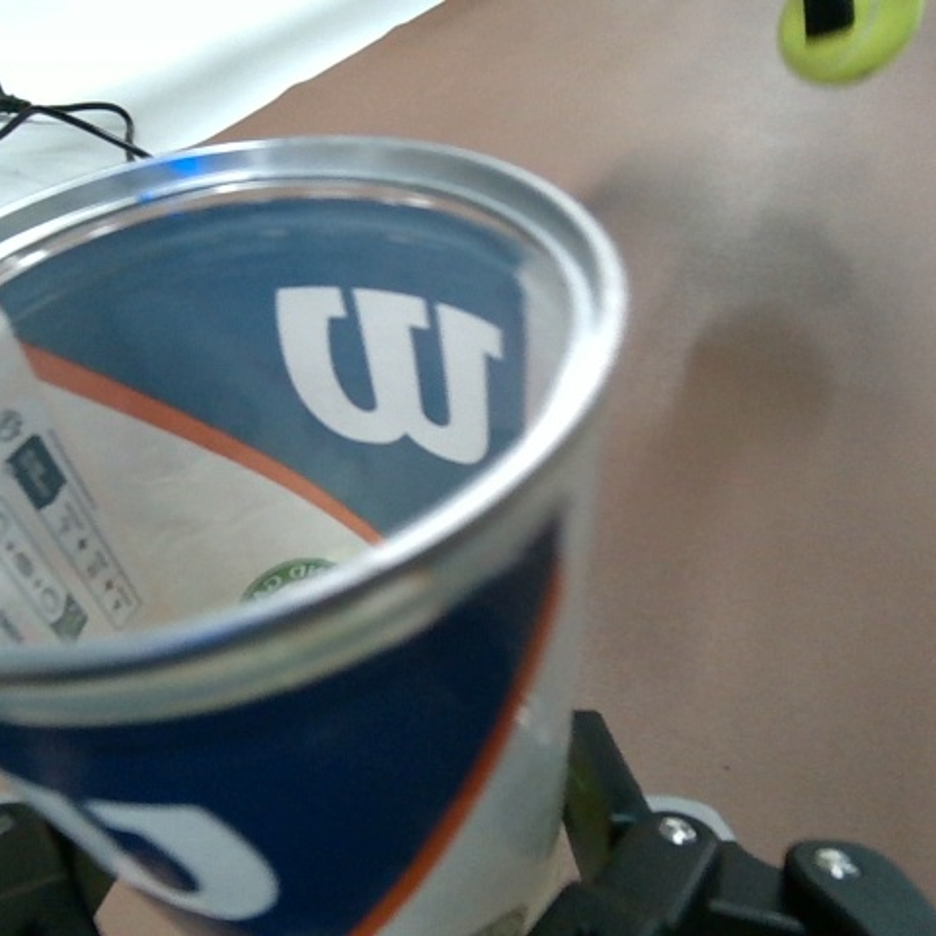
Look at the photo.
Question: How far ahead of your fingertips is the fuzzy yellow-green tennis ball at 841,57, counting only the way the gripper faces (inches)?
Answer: 9.3 inches.

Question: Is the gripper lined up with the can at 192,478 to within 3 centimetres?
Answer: No.

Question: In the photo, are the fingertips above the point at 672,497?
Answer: No.

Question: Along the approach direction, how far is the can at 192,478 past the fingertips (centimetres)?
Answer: 0.9 centimetres.

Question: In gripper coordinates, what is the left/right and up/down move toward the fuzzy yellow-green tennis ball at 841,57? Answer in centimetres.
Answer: 22.9 centimetres to the right; 25.4 centimetres up.

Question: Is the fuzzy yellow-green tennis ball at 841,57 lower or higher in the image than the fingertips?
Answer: Higher.

